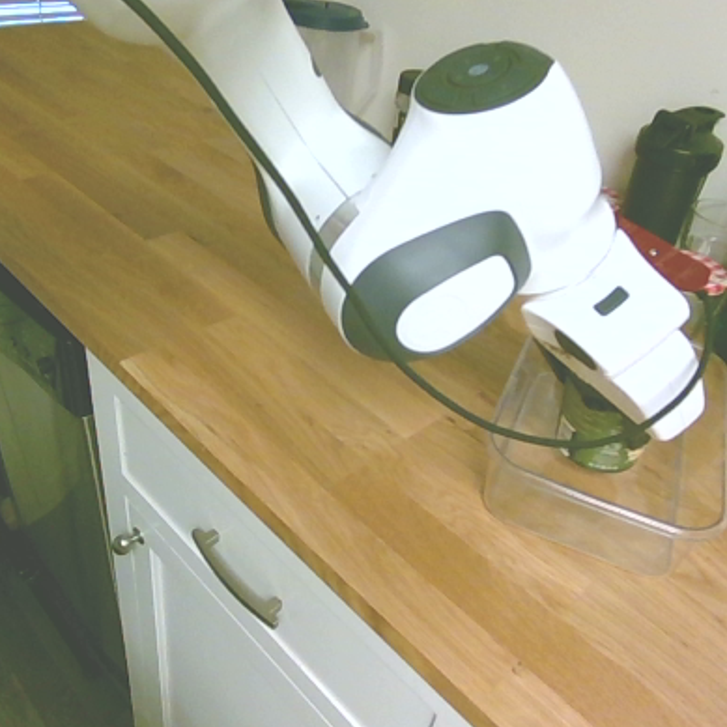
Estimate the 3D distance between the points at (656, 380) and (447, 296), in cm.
14.9
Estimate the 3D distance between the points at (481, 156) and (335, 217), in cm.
8.8
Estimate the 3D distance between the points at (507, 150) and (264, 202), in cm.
17.9
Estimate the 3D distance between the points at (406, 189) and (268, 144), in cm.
10.4
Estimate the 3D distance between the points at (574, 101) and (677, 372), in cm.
17.4
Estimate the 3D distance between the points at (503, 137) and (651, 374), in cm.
17.6
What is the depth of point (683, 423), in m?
0.46
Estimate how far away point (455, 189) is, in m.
0.37
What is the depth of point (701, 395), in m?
0.45
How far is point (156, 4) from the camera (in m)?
0.26
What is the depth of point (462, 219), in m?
0.37
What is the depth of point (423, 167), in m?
0.37
